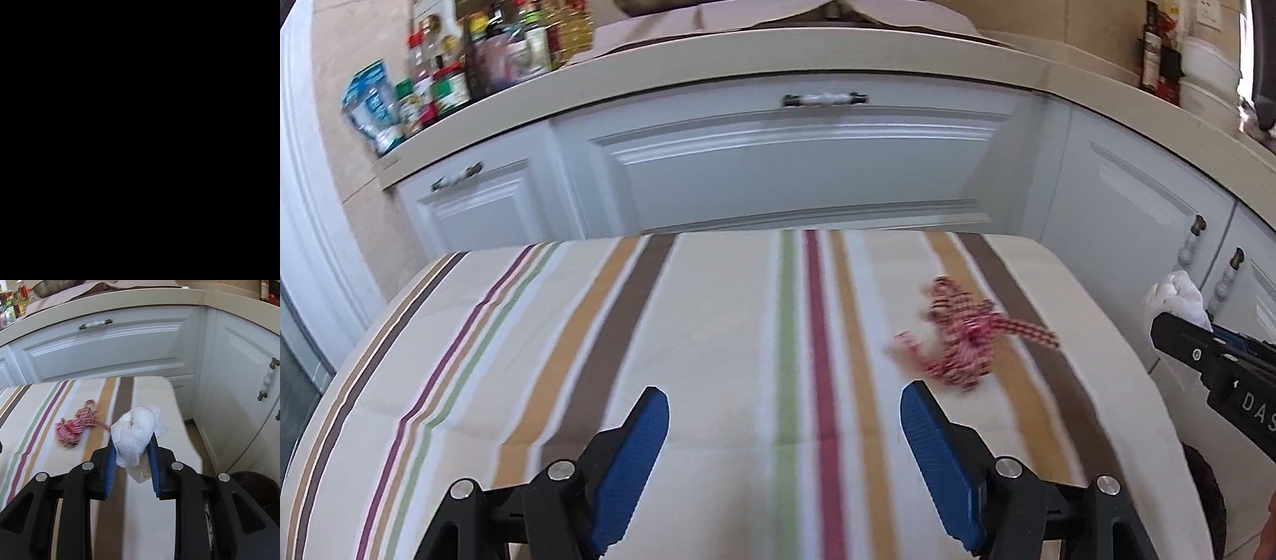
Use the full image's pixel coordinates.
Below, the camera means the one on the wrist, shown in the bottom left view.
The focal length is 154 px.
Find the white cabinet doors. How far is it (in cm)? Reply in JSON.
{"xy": [246, 377], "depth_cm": 36.0}
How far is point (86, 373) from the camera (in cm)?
60.1
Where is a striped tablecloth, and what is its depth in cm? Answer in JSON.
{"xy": [16, 417], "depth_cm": 26.2}
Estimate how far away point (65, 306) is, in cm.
41.0
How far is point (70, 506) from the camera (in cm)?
4.8
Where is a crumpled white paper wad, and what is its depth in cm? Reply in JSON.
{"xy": [137, 429], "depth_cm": 10.9}
